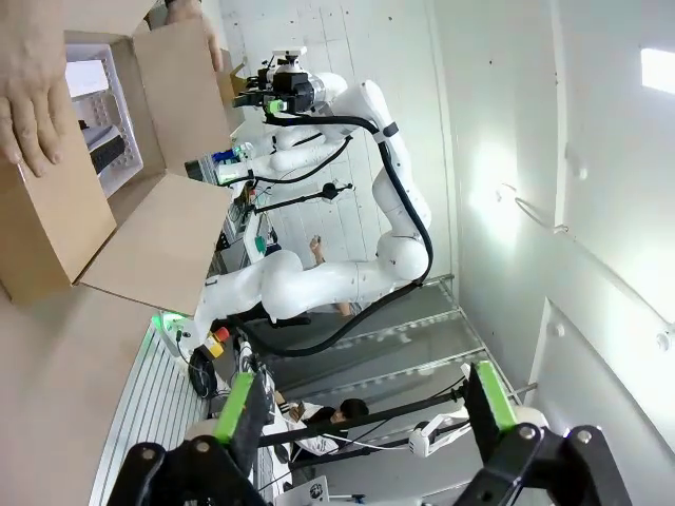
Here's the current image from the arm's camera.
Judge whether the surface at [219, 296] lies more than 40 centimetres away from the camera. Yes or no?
Yes
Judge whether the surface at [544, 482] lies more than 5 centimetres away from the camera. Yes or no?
Yes
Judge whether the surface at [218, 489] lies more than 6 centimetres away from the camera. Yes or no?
Yes
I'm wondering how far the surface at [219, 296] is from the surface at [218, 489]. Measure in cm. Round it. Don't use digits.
Eighty-nine centimetres
